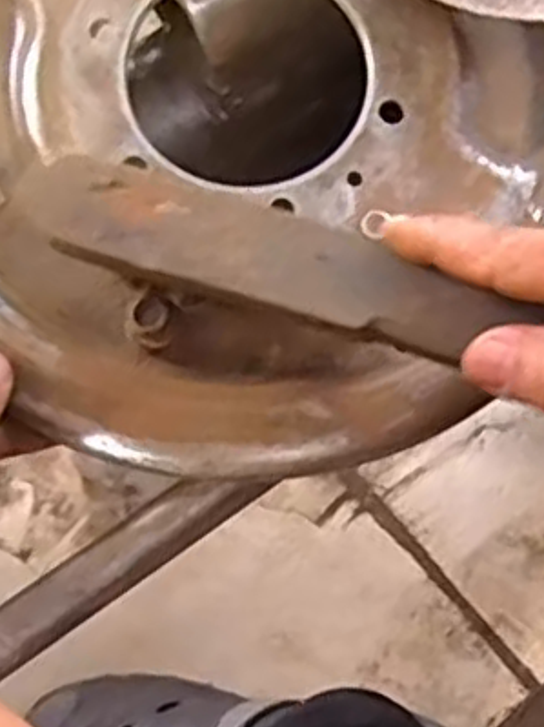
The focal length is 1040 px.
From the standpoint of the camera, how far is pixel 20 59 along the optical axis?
1.368 ft

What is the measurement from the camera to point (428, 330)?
1.072ft

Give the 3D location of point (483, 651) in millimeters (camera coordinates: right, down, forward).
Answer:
(142, 194, 683)

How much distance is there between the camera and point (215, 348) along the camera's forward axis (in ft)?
1.270

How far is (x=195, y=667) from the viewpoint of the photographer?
68.8 centimetres

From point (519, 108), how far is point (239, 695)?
1.427ft

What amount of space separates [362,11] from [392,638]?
16.79 inches

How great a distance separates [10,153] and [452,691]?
455 mm

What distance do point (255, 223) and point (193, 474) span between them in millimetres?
92

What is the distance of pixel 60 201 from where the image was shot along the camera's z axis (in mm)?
354

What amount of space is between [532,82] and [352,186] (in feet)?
0.266

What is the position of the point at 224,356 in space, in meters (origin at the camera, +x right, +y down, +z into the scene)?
(-0.017, -0.002, 0.386)

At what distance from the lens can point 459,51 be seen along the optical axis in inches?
16.04

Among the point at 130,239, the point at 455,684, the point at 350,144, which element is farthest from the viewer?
the point at 455,684

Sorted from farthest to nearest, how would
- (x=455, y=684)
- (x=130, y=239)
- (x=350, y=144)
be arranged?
(x=455, y=684) → (x=350, y=144) → (x=130, y=239)

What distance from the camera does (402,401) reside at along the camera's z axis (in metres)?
0.365

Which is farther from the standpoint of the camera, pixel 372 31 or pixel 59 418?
pixel 372 31

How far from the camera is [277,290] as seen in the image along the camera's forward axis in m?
0.335

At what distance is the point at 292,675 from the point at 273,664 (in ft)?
0.046

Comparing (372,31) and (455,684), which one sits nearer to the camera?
(372,31)

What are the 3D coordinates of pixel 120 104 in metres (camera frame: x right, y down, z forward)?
(-0.056, -0.097, 0.409)

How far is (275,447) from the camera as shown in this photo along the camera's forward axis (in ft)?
1.202
